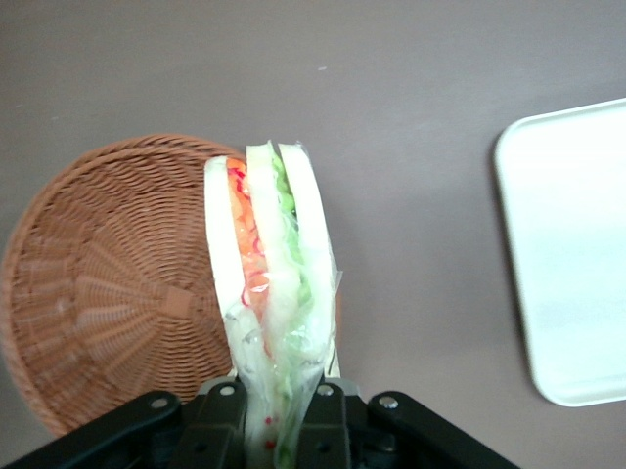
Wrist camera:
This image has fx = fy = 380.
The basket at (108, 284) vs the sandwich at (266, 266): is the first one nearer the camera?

no

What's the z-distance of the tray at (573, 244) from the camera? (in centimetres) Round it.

about 34 centimetres

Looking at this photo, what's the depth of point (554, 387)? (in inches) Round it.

about 14 inches

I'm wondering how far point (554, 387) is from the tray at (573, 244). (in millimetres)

about 133 millimetres

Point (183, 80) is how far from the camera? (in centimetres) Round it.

about 36 centimetres

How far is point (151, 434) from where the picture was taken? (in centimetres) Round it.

about 10 centimetres

